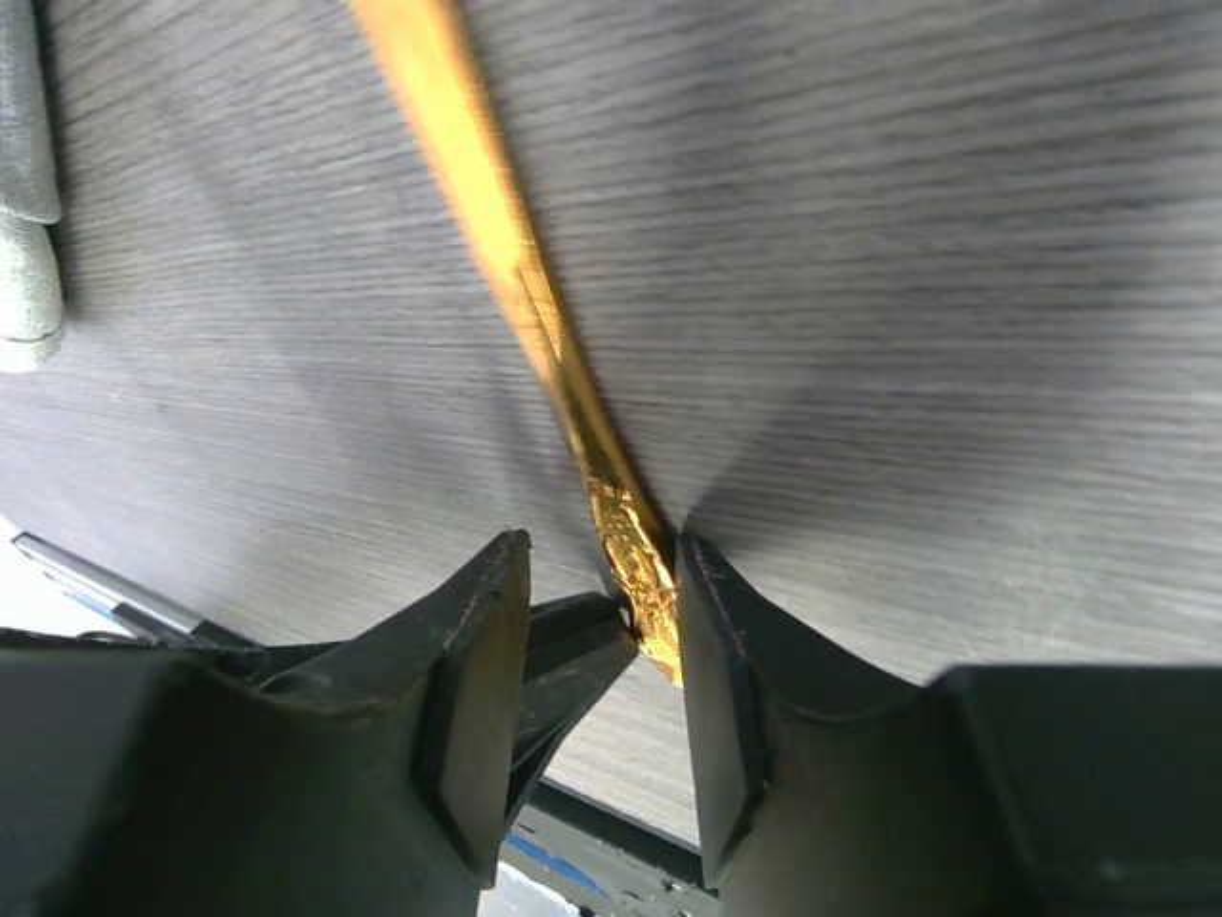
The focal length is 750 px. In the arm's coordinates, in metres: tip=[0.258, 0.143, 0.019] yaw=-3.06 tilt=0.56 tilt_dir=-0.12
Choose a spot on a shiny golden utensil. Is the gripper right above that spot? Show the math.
Shiny golden utensil: pixel (417, 37)
Going straight down, the gripper lands at: (619, 524)
Offset right in the picture ≈ -0.034 m
Offset up in the picture ≈ 0.086 m
Picture right, in the arm's axes = (cos(yaw), sin(yaw)) = (cos(-3.06), sin(-3.06)) = (-0.997, -0.082)
Picture up, in the arm's axes = (-sin(yaw), cos(yaw)) = (0.082, -0.997)
Move = offset right × picture right + offset up × picture up = -0.034 × (-0.997, -0.082) + 0.086 × (0.082, -0.997) = (0.041, -0.083) m
New position = tip + move = (0.258, 0.143) + (0.041, -0.083) = (0.299, 0.060) m
Distance to move = √(0.041² + (-0.083)²) = 0.093 m
Lined up (within 0.02 m)? 0.093 ≥ 0.02, so no
